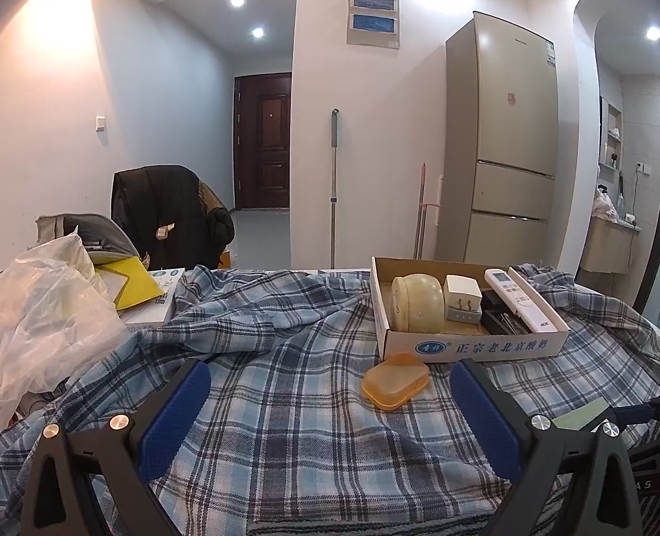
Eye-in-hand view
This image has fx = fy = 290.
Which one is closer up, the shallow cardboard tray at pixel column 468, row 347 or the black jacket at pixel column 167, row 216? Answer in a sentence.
From the camera's viewpoint, the closer of the shallow cardboard tray at pixel column 468, row 347 and the black jacket at pixel column 167, row 216 is the shallow cardboard tray.
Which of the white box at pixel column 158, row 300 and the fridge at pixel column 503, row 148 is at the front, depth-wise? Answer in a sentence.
Of the white box at pixel column 158, row 300 and the fridge at pixel column 503, row 148, the lower depth value goes to the white box.
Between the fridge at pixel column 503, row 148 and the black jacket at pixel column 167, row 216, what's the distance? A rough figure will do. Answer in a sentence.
Measured in 3D, the distance from the fridge at pixel column 503, row 148 to the black jacket at pixel column 167, row 216 is 1.65 metres.
